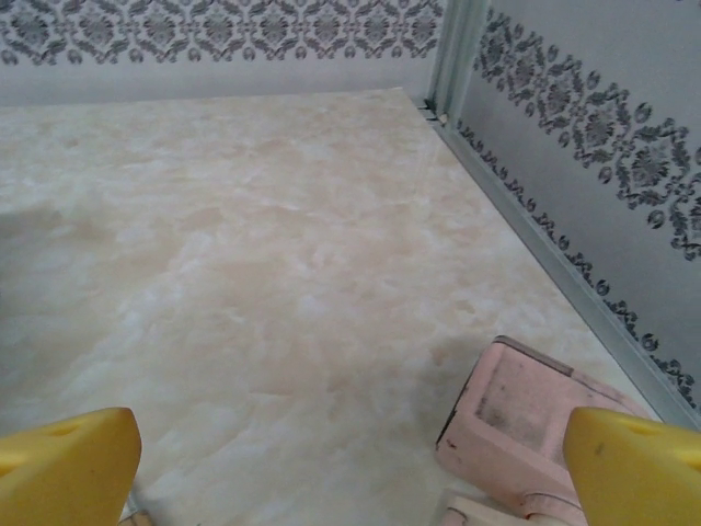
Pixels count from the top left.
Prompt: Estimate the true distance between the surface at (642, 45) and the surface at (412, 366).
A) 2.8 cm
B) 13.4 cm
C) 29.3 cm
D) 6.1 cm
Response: C)

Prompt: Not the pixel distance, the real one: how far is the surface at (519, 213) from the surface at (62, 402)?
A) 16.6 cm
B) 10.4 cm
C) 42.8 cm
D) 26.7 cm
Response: C)

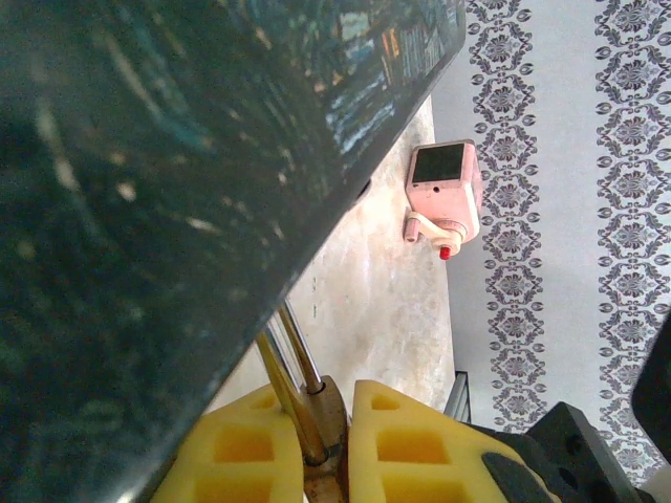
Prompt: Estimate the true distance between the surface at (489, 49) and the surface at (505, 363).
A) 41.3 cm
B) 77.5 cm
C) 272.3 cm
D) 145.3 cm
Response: A)

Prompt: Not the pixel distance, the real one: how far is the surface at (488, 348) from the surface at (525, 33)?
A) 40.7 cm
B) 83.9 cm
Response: A)

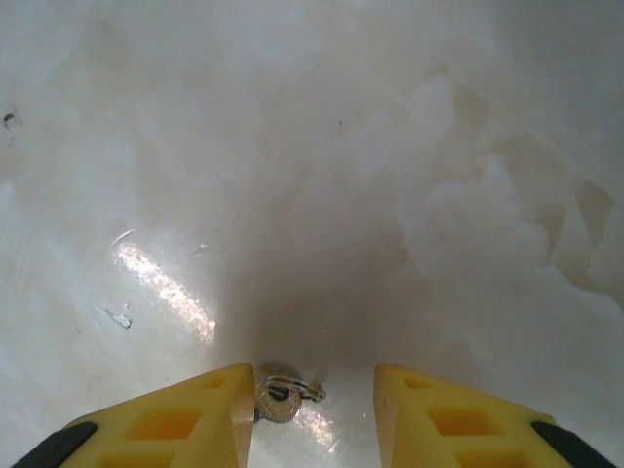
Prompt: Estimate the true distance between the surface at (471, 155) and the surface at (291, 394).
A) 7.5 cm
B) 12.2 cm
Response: A)

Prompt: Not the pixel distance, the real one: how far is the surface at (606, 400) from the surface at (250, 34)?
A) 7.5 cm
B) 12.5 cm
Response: B)

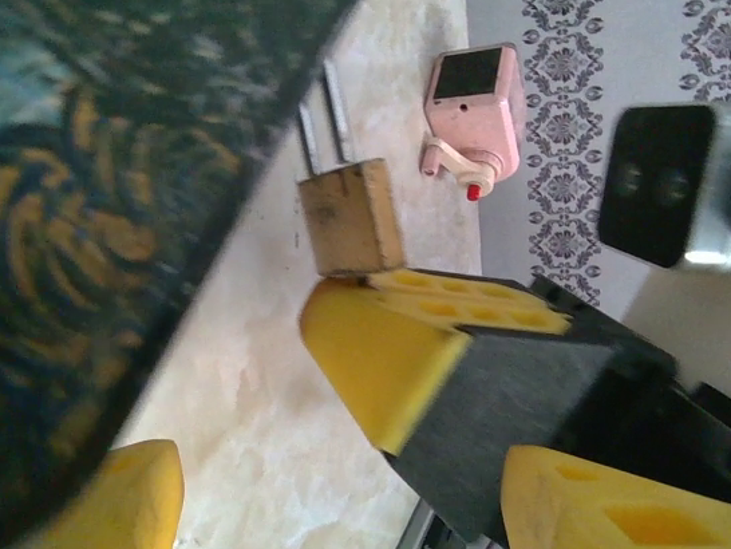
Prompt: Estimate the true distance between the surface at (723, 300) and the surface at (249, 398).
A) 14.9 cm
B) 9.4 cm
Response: A)

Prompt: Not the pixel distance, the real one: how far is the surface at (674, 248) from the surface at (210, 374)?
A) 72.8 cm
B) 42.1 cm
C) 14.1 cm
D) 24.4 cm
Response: C)

